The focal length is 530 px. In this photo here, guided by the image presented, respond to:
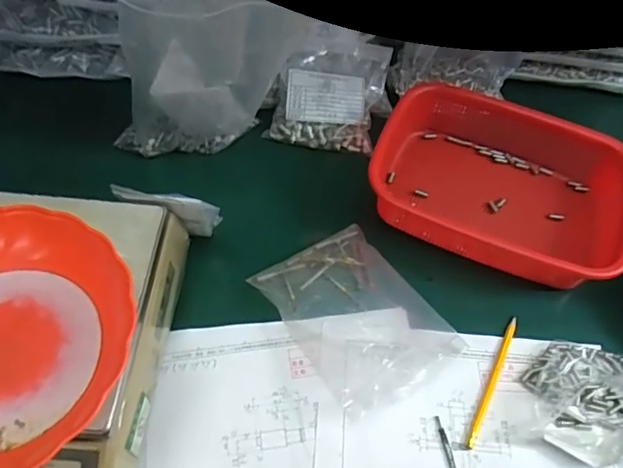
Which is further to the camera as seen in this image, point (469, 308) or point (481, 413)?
point (469, 308)

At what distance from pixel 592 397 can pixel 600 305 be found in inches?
5.38

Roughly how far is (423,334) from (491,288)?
12.1 cm

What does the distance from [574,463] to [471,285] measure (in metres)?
0.198

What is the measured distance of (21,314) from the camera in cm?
42.2

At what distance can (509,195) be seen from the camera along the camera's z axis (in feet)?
2.090

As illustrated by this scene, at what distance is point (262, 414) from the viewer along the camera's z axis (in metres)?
0.507

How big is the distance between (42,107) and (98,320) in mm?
455

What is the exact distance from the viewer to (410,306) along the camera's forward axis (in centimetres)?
55.5

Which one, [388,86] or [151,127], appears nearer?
[151,127]

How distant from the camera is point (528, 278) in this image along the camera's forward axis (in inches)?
23.27

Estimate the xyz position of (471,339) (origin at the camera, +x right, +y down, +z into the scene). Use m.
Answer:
(0.166, 0.110, 0.552)

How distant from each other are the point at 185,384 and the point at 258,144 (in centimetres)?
31.1

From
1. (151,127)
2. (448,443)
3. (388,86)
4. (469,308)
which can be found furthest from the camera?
(388,86)

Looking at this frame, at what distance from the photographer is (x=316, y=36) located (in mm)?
704

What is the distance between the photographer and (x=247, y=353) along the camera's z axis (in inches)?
21.19

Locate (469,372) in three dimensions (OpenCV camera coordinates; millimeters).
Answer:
(160, 140, 539)

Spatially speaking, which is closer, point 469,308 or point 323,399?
point 323,399

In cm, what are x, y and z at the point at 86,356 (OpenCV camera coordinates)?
(-17.4, 9.5, 41.1)

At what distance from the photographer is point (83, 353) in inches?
16.19

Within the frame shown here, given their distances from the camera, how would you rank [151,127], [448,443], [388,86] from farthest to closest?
[388,86], [151,127], [448,443]

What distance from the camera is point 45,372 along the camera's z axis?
1.324 ft

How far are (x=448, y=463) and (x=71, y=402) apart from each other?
0.330 meters
